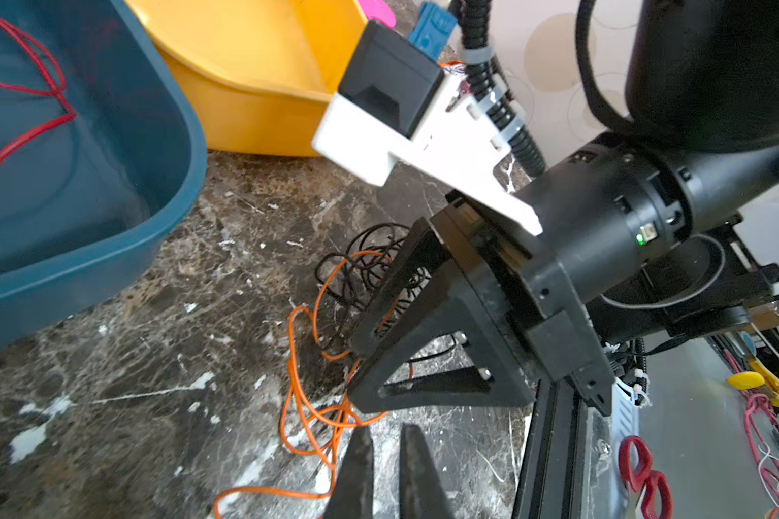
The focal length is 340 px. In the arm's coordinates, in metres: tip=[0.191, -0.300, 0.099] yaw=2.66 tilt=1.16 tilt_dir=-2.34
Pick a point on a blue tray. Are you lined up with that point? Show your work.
Blue tray: at (53, 236)
Going straight down, the gripper lands at: (274, 472)
Gap right in the image ≈ -0.112 m
Gap up in the image ≈ 0.078 m
Image right, in the arm's axes = (cos(yaw), sin(yaw)) = (cos(2.66), sin(2.66)) = (-0.886, 0.463)
Image up, in the arm's axes = (-sin(yaw), cos(yaw)) = (-0.463, -0.886)
Move = gap right × image right + gap up × image up = -0.112 × (-0.886, 0.463) + 0.078 × (-0.463, -0.886) = (0.063, -0.121) m
Target = tip + move = (0.191, -0.300) + (0.063, -0.121) = (0.254, -0.421) m
Length of the move = √(0.063² + (-0.121)²) = 0.136 m
Lined up (within 0.02 m)? 0.136 ≥ 0.02, so no
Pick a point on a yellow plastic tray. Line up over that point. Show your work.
Yellow plastic tray: at (253, 20)
Going straight down, the gripper lands at: (274, 472)
Gap right in the image ≈ -0.076 m
Gap up in the image ≈ 0.299 m
Image right, in the arm's axes = (cos(yaw), sin(yaw)) = (cos(2.66), sin(2.66)) = (-0.886, 0.463)
Image up, in the arm's axes = (-sin(yaw), cos(yaw)) = (-0.463, -0.886)
Move = gap right × image right + gap up × image up = -0.076 × (-0.886, 0.463) + 0.299 × (-0.463, -0.886) = (-0.071, -0.300) m
Target = tip + move = (0.191, -0.300) + (-0.071, -0.300) = (0.120, -0.600) m
Length of the move = √((-0.071)² + (-0.300)²) = 0.308 m
Already lined up (within 0.02 m)? 0.308 ≥ 0.02, so no
